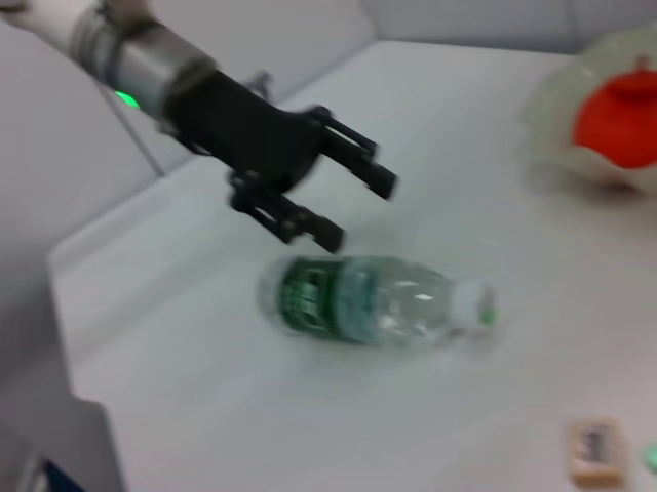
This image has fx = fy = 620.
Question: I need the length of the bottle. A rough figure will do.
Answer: 6 inches

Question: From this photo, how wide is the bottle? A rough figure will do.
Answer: 2 inches

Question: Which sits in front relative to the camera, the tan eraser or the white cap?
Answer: the tan eraser

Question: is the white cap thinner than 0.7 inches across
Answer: no

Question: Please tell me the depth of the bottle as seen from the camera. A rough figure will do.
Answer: 16 inches

